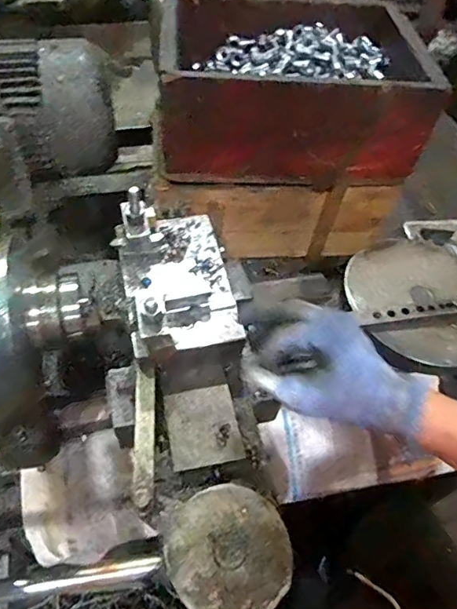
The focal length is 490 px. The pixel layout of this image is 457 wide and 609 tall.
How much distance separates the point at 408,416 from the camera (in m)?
0.375

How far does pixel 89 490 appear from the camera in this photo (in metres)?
0.590

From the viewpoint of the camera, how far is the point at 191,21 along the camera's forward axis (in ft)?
2.307

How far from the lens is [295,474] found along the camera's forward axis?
62.0cm

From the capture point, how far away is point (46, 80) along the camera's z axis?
604mm

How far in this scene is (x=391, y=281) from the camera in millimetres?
645

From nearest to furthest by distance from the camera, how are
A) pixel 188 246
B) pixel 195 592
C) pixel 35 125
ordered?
pixel 195 592 < pixel 188 246 < pixel 35 125

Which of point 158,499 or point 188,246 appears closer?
point 158,499

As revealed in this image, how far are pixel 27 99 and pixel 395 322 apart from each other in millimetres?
539

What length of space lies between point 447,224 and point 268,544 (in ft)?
2.103

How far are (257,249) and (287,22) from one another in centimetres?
35.0

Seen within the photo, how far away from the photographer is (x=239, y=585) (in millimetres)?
402

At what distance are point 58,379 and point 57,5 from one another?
937mm

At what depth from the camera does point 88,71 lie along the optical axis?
626 millimetres

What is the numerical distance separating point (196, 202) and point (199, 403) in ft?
1.031

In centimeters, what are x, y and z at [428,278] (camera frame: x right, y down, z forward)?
(25.5, -3.6, 64.4)

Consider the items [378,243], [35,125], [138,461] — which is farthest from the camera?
[378,243]

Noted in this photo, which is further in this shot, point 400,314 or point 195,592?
point 400,314

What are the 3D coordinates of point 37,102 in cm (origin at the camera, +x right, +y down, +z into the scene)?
(-25.2, -26.6, 60.9)

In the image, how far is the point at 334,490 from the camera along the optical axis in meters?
0.629

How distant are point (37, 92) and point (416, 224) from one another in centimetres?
63.5

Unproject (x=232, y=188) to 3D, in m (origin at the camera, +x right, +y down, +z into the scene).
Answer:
(0.005, -0.166, 0.687)

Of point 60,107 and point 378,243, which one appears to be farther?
point 378,243
